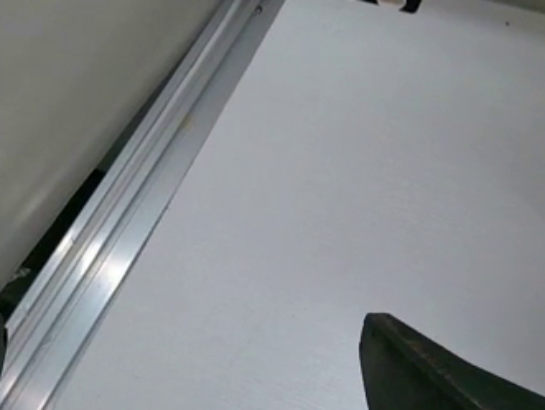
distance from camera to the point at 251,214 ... 500 mm
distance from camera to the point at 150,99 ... 608 mm
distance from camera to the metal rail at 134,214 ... 511 mm
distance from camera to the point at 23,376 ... 444 mm
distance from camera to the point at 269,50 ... 584 mm
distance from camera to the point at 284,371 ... 437 mm
